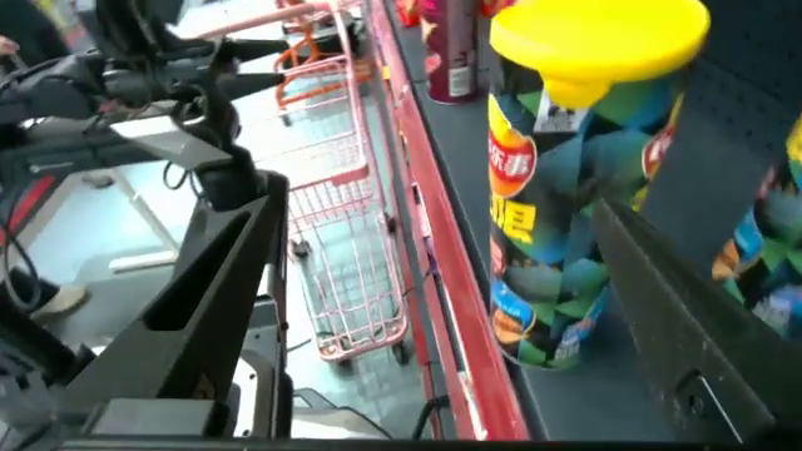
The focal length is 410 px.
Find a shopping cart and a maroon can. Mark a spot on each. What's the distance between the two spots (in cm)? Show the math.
Shopping cart: at (335, 279), depth ≈ 149.6 cm
Maroon can: at (449, 39), depth ≈ 45.8 cm
Offset in the image plane ≈ 49.5 cm
Depth offset = 149.6 - 45.8 = 103.8 cm
Total distance = √(offset in the image plane² + depth offset²) = √(49.5² + 103.8²) = 115.0 cm
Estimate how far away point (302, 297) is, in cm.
148.9
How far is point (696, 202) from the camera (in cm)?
35.1
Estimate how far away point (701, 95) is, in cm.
43.8
